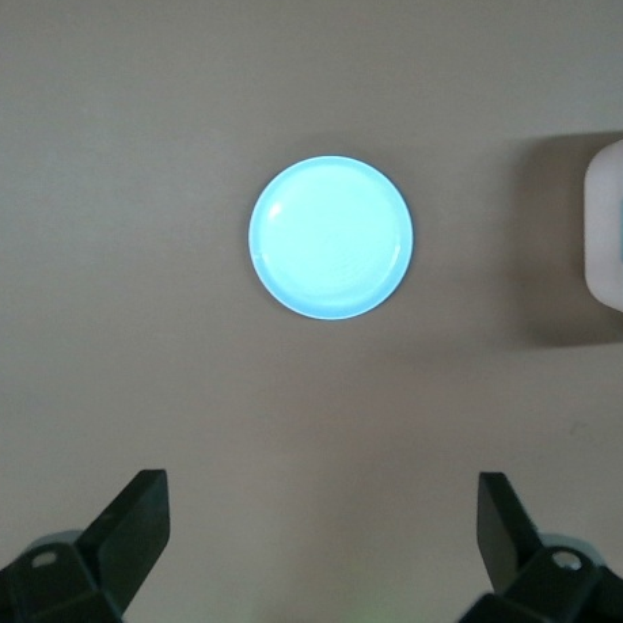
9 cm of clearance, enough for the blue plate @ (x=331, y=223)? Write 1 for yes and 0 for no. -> 0
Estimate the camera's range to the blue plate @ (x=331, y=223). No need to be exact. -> 61 cm
